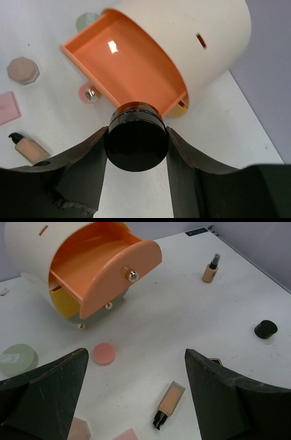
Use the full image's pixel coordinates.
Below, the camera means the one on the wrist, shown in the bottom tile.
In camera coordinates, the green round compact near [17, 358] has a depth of 40 cm.
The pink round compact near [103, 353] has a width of 6 cm.
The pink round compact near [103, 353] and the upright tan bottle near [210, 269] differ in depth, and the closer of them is the pink round compact.
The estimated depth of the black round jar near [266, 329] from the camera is 48 cm.
